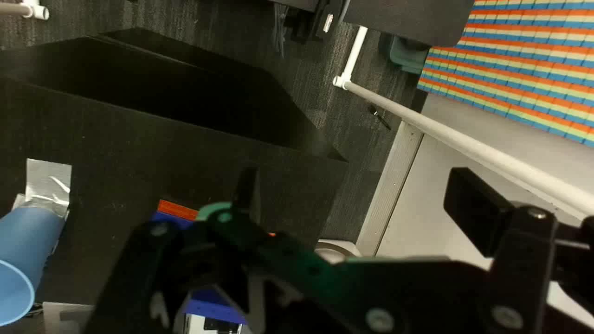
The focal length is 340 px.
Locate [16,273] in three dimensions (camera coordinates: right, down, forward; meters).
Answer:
(-0.333, 0.130, 0.399)

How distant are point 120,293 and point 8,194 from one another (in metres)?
0.468

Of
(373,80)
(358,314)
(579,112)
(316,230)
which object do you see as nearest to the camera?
(358,314)

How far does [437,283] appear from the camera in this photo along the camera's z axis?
8.7 centimetres

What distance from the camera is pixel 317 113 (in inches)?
53.92

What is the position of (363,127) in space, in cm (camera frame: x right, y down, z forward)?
(26.9, -15.0, 143.3)

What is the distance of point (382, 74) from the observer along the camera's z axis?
135.9 cm

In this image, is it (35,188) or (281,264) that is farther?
(35,188)

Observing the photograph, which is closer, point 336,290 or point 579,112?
point 336,290

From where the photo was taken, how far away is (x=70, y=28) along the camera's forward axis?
1099 mm

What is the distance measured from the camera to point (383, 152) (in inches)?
59.01

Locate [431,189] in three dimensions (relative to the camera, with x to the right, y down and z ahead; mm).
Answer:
(496, 99, 1277)

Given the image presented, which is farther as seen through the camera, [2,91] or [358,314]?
[2,91]

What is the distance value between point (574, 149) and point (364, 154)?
0.792 meters

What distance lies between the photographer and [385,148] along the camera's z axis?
149.3cm

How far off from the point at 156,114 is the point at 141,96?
73 millimetres

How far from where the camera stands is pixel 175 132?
0.433m

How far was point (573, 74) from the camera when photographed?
0.734 m

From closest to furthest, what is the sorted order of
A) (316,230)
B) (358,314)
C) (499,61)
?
(358,314) < (316,230) < (499,61)

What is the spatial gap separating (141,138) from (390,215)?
128.8cm

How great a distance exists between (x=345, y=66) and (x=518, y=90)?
24.30 inches

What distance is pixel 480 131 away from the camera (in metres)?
1.026

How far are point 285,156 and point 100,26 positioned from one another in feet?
3.274
